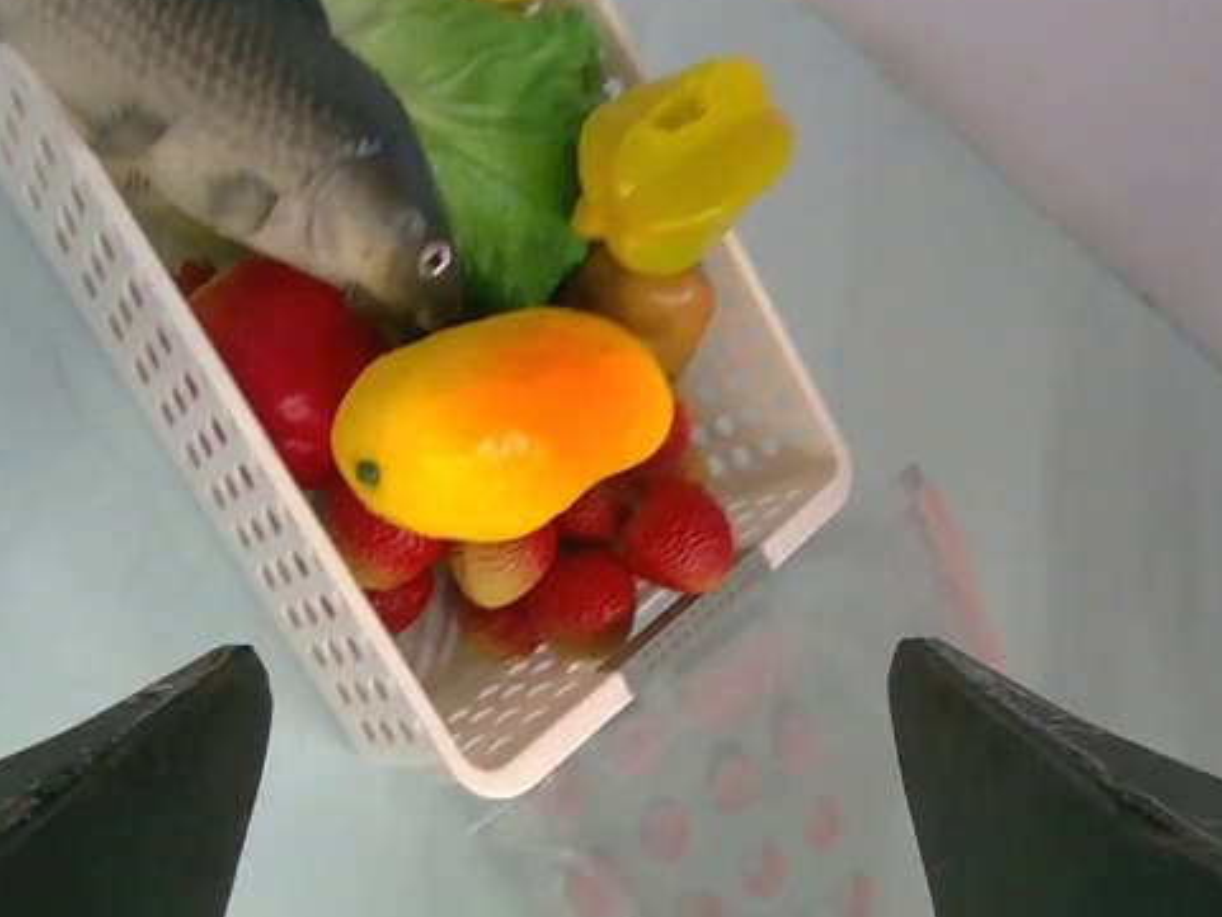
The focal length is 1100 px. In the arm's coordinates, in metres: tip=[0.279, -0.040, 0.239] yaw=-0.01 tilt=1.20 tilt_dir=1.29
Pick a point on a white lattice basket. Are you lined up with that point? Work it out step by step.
White lattice basket: pixel (522, 722)
Spot straight below the gripper: (159, 749)
Offset right in the picture ≈ 0.093 m
Offset up in the picture ≈ 0.008 m
Picture right, in the arm's axes = (cos(yaw), sin(yaw)) = (cos(-0.01), sin(-0.01)) = (1.000, -0.010)
Picture up, in the arm's axes = (-sin(yaw), cos(yaw)) = (0.010, 1.000)
Move = offset right × picture right + offset up × picture up = 0.093 × (1.000, -0.010) + 0.008 × (0.010, 1.000) = (0.093, 0.007) m
Goal = tip + move = (0.279, -0.040) + (0.093, 0.007) = (0.372, -0.033) m
Distance to move = √(0.093² + 0.007²) = 0.093 m
Lined up (within 0.02 m)? 0.093 ≥ 0.02, so no
